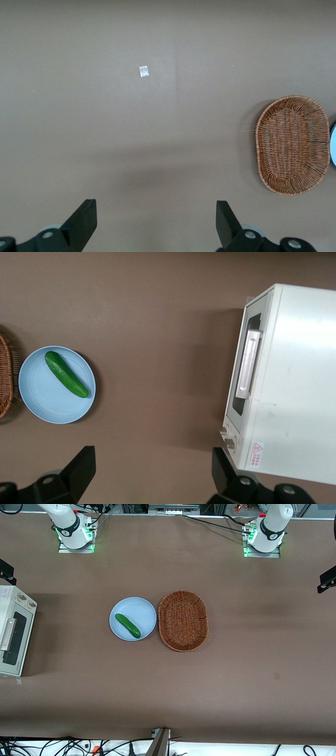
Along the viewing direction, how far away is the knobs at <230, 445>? It's 437 millimeters away.
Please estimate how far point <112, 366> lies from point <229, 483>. The distance is about 529 millimeters.
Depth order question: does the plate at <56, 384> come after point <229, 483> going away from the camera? yep
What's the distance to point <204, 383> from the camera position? Depth: 585 millimeters.
